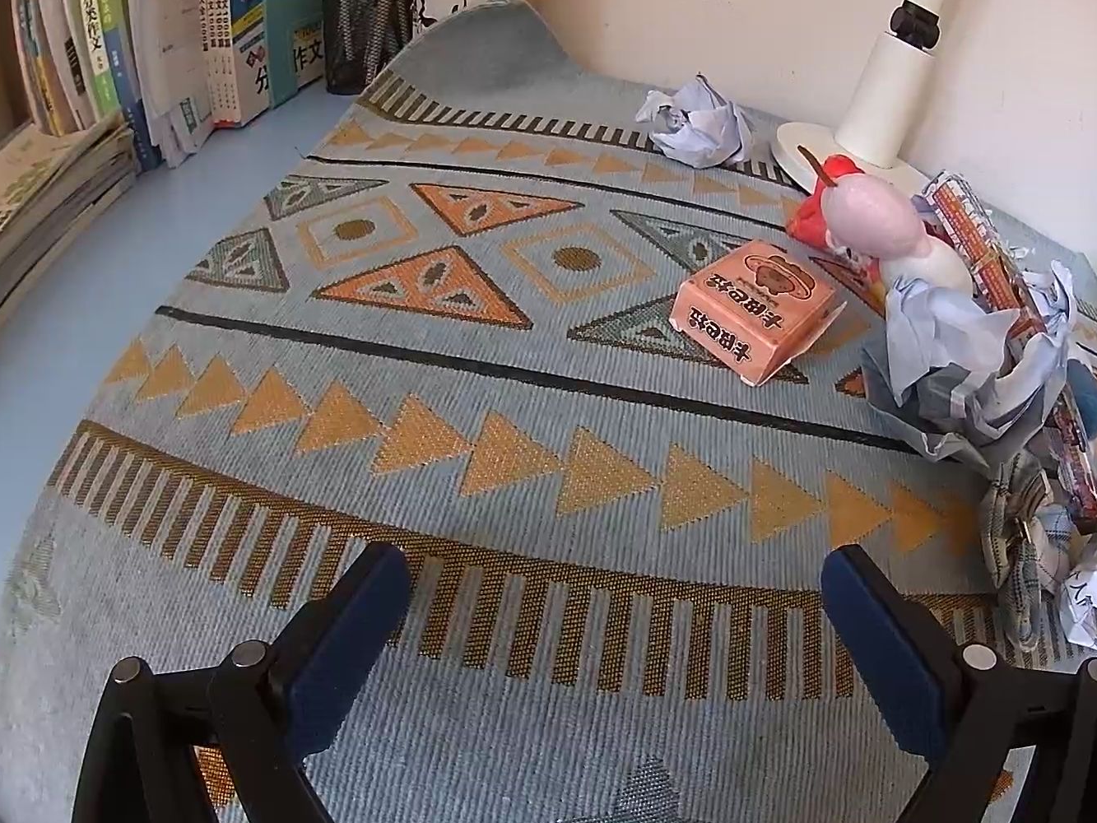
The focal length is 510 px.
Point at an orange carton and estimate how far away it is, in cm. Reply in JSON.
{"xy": [755, 308], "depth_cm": 16.3}
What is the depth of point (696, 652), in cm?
11.2
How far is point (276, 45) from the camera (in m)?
0.248
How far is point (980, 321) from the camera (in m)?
0.129
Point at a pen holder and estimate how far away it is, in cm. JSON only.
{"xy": [367, 30], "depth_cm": 27.3}
